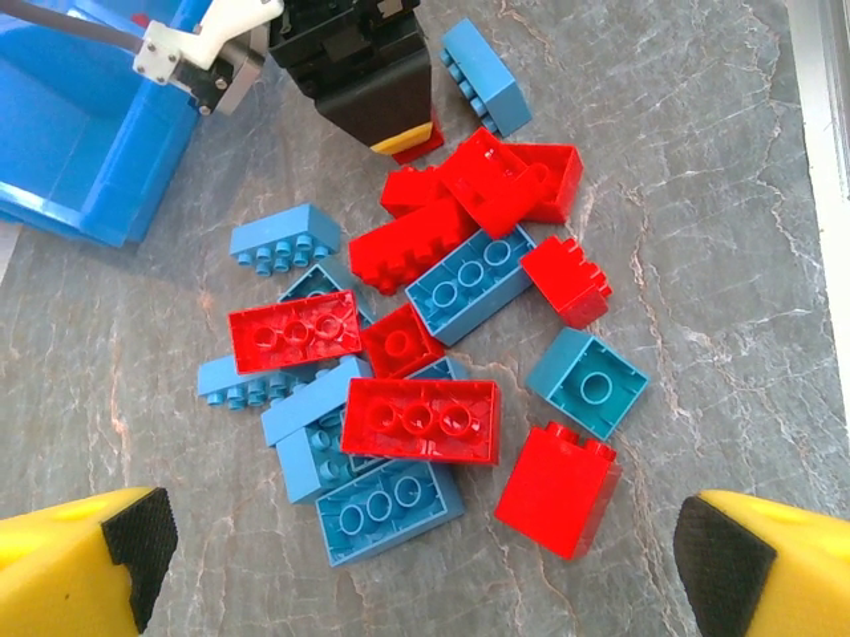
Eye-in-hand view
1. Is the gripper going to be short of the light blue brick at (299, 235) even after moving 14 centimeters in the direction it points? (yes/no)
yes
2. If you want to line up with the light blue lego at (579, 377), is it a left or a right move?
right
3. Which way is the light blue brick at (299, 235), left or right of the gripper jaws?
left
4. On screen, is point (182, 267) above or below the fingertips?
above
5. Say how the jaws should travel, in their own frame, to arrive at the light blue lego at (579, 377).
6.2 centimeters right, then 4.0 centimeters down, then 11.0 centimeters forward
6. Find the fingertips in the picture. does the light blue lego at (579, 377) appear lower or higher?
higher
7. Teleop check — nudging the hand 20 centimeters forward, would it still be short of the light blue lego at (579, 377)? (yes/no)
no
